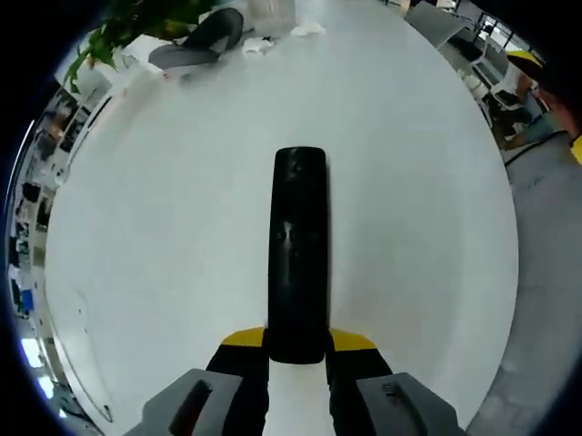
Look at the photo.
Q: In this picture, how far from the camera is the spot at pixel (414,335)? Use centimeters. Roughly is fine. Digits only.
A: 11
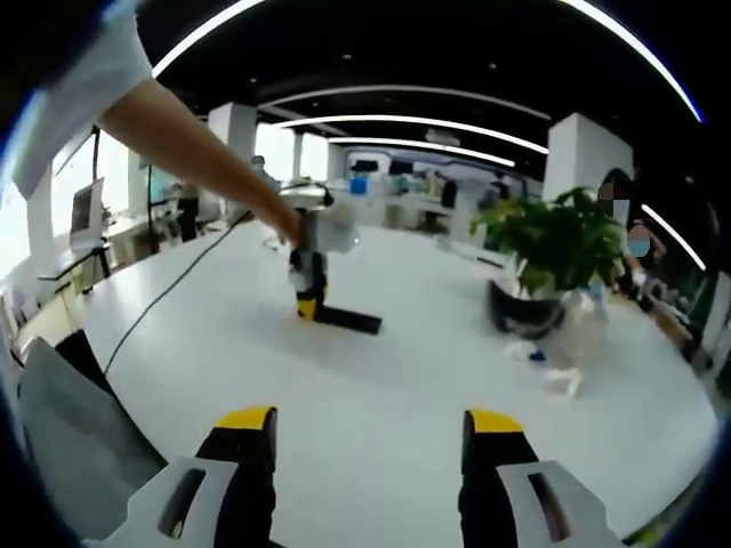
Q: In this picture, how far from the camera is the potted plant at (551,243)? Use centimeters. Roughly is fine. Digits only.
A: 36
